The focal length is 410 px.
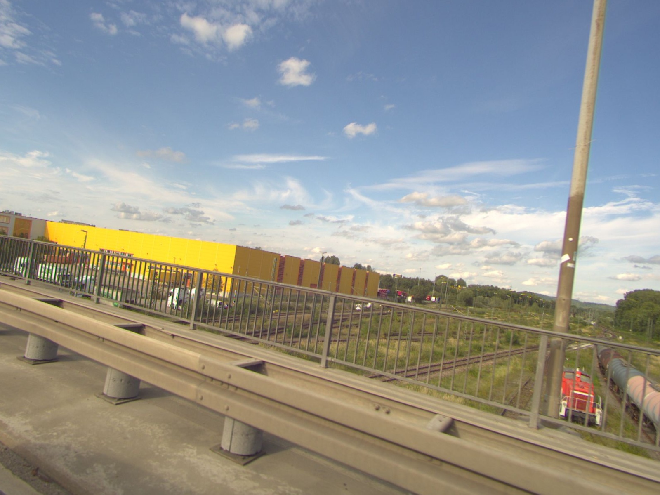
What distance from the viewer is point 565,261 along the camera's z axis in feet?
15.0

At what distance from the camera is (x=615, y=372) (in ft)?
13.4

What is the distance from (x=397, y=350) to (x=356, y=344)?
7448mm

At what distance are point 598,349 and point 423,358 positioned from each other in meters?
58.6

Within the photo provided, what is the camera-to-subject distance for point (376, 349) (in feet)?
178

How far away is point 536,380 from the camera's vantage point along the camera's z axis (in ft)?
188

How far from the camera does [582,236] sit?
4618 mm

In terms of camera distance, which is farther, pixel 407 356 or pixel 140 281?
pixel 407 356

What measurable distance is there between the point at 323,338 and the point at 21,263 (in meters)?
56.6

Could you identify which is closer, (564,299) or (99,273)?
(564,299)

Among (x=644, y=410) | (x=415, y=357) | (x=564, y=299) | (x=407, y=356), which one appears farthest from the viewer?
(x=415, y=357)

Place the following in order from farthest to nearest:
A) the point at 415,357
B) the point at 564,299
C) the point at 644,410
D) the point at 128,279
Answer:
1. the point at 415,357
2. the point at 644,410
3. the point at 128,279
4. the point at 564,299

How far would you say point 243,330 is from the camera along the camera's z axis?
191ft

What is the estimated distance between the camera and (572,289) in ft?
14.7

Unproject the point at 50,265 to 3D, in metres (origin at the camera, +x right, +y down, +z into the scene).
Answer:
(-6.08, 0.37, 8.48)

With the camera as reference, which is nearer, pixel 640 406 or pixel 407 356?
pixel 640 406

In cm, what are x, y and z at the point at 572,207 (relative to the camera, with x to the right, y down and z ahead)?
(262, -42, 460)

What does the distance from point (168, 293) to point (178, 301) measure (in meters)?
0.24

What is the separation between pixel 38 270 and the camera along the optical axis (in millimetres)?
8673

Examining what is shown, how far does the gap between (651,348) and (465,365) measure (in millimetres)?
60356

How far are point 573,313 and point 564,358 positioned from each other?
47cm

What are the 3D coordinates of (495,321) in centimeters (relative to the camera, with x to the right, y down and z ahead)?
(181, 79, 458)

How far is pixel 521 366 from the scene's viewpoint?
2570 inches
